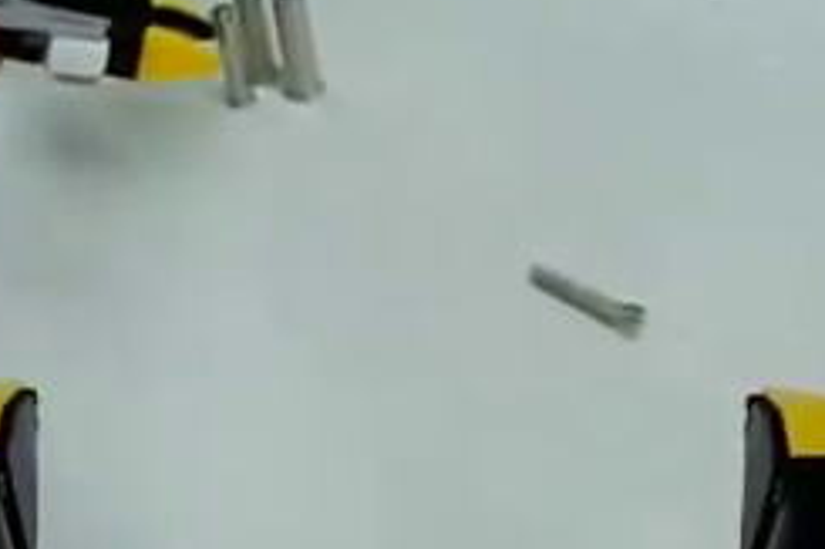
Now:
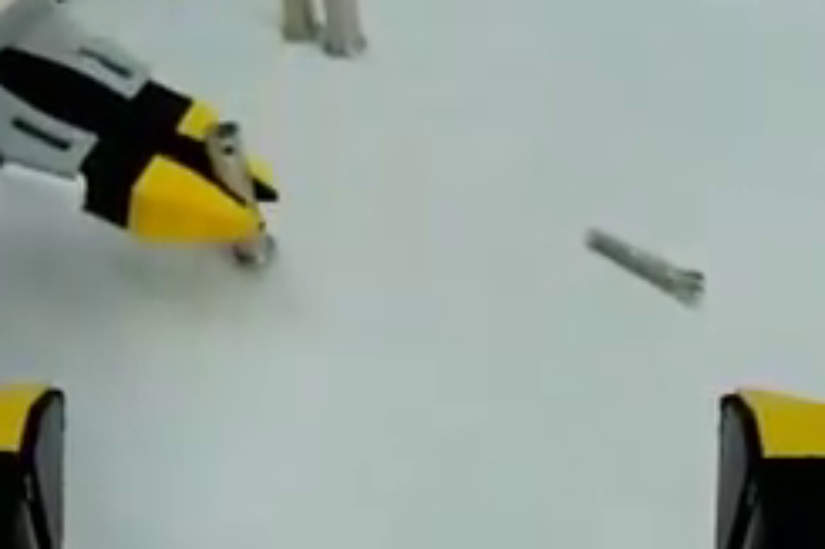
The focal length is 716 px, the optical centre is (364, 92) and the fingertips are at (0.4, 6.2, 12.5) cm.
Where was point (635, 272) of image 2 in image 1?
[577, 307]
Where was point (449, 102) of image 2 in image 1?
[402, 144]
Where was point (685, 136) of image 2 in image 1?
[637, 169]
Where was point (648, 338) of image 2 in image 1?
[591, 373]
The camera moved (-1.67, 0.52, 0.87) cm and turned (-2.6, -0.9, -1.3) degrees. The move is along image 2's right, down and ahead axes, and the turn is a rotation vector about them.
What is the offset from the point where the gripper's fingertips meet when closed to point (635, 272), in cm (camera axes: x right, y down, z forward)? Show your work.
In image 1: (577, 307)
Lens distortion: too large to triangulate
Depth by eye ≈ 25.6 cm
Right of the camera ≈ 10.4 cm
Down from the camera ≈ 6.9 cm
From the fingertips = (right, down, depth) - fingertips = (10.4, 6.9, 25.6) - (0.4, 6.2, 12.5) = (10.0, 0.7, 13.1) cm
If I closed now, would that point be between the fingertips? no
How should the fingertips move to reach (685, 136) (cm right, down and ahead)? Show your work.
In image 1: (637, 169)
Lens distortion: too large to triangulate
Depth by eye ≈ 32.0 cm
Right of the camera ≈ 15.4 cm
Down from the camera ≈ 2.1 cm
From the fingertips = (right, down, depth) - fingertips = (15.4, 2.1, 32.0) - (0.4, 6.2, 12.5) = (15.0, -4.1, 19.5) cm
If I closed now, would that point be between the fingertips? no
